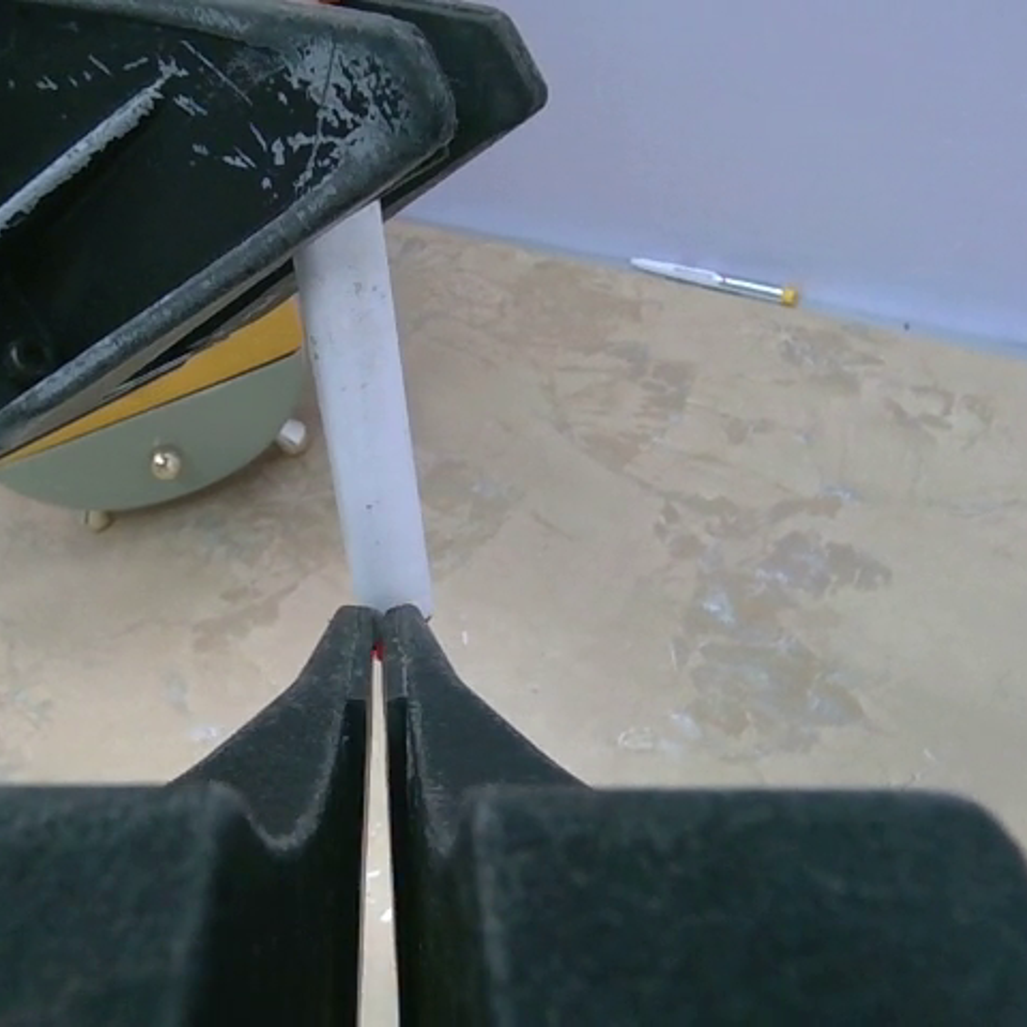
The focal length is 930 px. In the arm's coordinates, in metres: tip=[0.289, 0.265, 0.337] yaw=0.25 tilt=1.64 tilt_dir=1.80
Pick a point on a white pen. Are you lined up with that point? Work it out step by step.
White pen: at (371, 428)
Going straight down, the gripper lands at: (377, 624)
Error right in the picture: about 0.009 m
Error up in the picture: about 0.007 m
Picture right, in the arm's axes = (cos(yaw), sin(yaw)) = (cos(0.25), sin(0.25)) = (0.969, 0.247)
Picture up, in the arm's axes = (-sin(yaw), cos(yaw)) = (-0.247, 0.969)
Move = error right * picture right + error up * picture up = 0.009 * (0.969, 0.247) + 0.007 * (-0.247, 0.969) = (0.007, 0.009) m
New position = tip + move = (0.289, 0.265) + (0.007, 0.009) = (0.296, 0.274) m
Distance to move = sqrt(0.007^2 + 0.009^2) = 0.011 m
Lined up (within 0.02 m)? 0.011 < 0.02, so yes
